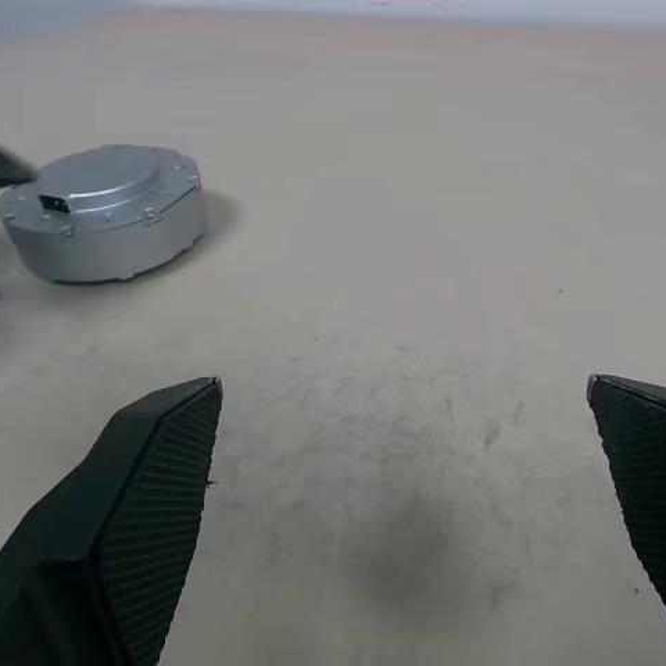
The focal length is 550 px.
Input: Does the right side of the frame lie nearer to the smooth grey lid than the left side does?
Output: No.
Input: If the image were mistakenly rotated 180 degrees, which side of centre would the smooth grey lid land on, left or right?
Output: Right.
